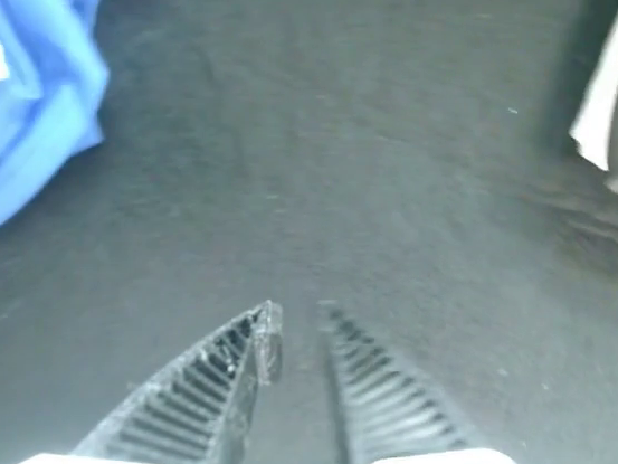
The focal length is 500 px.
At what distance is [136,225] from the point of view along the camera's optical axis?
210 mm

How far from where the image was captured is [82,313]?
203mm

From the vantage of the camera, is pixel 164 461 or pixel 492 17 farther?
pixel 492 17

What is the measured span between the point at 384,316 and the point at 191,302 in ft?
0.268

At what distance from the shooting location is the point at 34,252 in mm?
204

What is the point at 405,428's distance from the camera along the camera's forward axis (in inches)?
3.48

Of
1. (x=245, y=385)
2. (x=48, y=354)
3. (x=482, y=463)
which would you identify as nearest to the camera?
(x=482, y=463)

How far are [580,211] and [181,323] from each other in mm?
185

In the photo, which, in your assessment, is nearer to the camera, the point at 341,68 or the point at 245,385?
the point at 245,385

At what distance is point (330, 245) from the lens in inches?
8.54

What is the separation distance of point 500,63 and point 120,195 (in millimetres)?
181

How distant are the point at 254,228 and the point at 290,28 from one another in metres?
0.092

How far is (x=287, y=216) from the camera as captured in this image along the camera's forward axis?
0.217 meters

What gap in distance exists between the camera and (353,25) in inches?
9.14

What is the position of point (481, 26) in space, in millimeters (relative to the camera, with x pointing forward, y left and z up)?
(239, -81, 96)

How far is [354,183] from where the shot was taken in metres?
0.222

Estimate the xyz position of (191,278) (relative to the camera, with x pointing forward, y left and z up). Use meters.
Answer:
(0.209, 0.049, -0.019)

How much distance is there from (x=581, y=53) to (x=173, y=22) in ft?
0.625

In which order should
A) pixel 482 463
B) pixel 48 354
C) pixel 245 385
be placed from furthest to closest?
pixel 48 354 → pixel 245 385 → pixel 482 463

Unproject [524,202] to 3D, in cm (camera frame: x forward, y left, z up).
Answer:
(22.9, -9.8, 1.3)

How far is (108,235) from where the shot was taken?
0.208 meters

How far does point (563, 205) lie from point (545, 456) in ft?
0.366

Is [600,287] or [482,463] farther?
[600,287]
